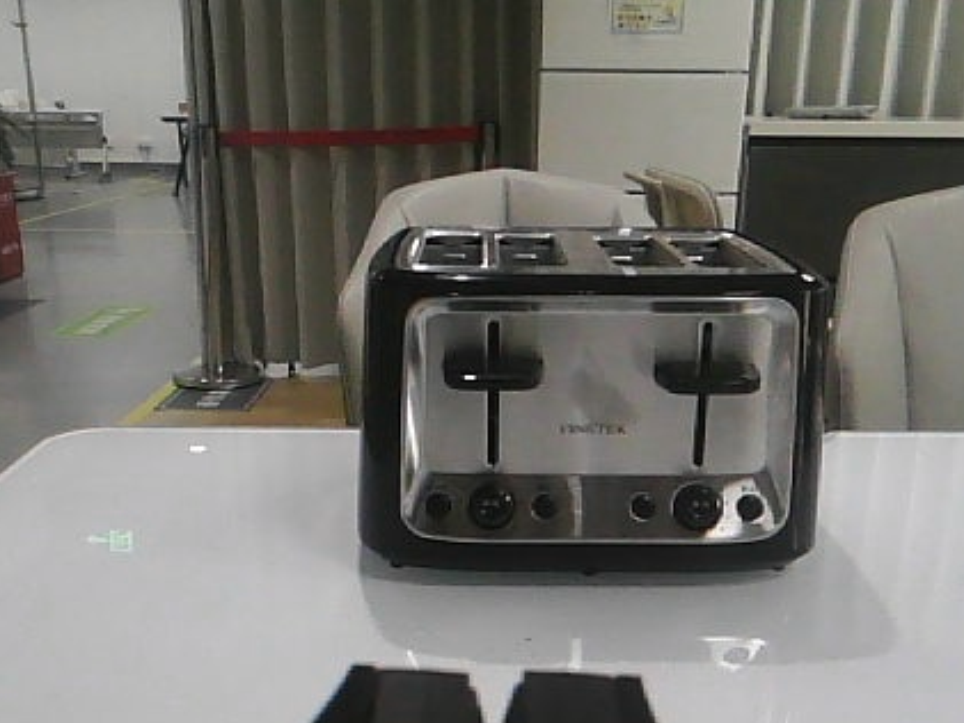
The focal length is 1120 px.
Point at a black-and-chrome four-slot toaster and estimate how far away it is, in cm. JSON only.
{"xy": [594, 399], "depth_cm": 61.2}
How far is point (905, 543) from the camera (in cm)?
70.8
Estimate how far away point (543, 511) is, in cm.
62.6
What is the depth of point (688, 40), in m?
3.104
